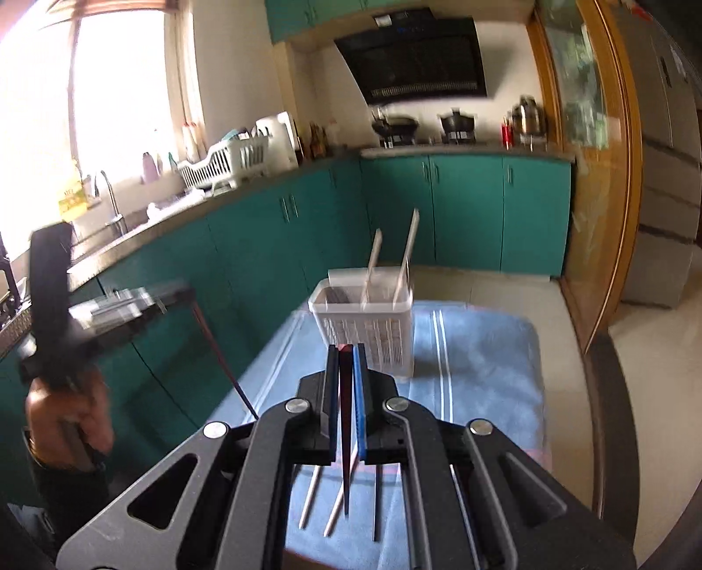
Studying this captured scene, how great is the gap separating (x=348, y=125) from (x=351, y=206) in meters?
0.904

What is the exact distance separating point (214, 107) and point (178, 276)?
111.0 centimetres

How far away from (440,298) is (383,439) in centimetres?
143.8

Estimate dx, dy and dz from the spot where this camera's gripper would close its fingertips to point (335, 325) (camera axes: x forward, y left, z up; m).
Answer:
(0.254, 0.018, -0.022)

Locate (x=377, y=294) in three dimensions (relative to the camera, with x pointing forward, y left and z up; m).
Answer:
(0.416, -0.046, -0.015)

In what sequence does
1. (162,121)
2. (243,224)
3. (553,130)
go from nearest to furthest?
1. (243,224)
2. (162,121)
3. (553,130)

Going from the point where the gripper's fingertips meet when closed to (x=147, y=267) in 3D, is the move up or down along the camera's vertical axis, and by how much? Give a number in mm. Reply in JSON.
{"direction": "up", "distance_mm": 80}

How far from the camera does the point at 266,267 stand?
3.102ft

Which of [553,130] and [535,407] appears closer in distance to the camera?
[535,407]

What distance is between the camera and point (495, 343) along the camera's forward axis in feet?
1.424

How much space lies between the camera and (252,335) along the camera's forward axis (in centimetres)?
90.6

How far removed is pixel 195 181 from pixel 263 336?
71.5 centimetres

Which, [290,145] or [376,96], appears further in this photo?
[376,96]

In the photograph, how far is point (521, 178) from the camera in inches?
45.11

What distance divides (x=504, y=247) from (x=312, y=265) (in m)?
1.107

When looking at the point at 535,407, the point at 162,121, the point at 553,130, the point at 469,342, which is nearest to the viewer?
the point at 535,407

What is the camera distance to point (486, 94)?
1.297 metres

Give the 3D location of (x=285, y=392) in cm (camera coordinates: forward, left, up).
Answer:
(43.8, 10.8, -18.8)

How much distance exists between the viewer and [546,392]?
77.0 centimetres

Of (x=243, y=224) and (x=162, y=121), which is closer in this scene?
(x=243, y=224)

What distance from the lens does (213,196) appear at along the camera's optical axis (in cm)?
69.0

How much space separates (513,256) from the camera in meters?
1.395

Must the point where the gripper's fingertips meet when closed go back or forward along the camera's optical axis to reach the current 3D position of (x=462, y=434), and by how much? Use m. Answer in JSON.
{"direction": "back", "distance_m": 0.059}

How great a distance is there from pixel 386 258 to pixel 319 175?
0.805 meters

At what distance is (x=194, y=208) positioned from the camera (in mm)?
631

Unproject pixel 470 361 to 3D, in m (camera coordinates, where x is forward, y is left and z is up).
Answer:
(0.419, -0.211, -0.131)

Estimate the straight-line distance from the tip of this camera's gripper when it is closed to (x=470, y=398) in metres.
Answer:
0.326
